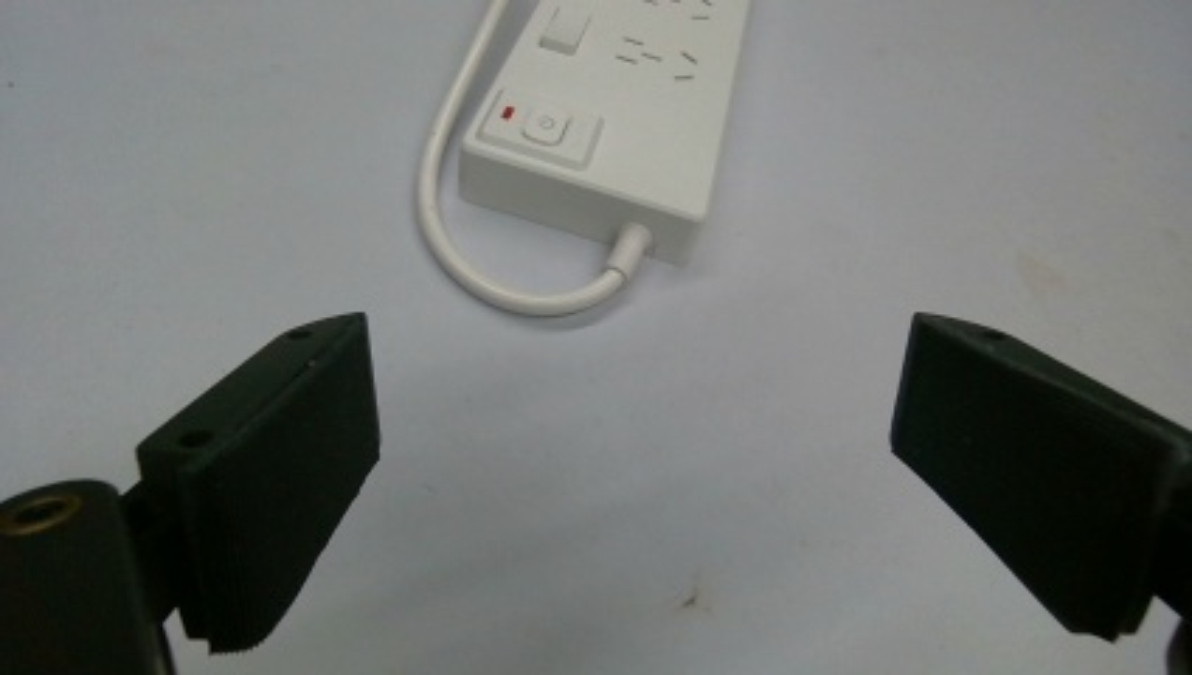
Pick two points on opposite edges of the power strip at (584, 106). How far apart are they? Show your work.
Actual size ≈ 8.5 cm
Edge pixels: (492, 88), (723, 134)
Size in the image = √((723 − 492)² + (134 − 88)²) = 236 px
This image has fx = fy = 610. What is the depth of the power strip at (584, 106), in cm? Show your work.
Depth = focal length × actual size ÷ size in the image = 610 × 8.5 ÷ 236 = 22.0 cm
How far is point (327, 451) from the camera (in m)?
0.081
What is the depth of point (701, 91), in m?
0.233
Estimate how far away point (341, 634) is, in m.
0.142
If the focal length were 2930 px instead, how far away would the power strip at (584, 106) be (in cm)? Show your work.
Depth = focal length × actual size ÷ size in the image = 2930 × 8.5 ÷ 236 = 105.5 cm
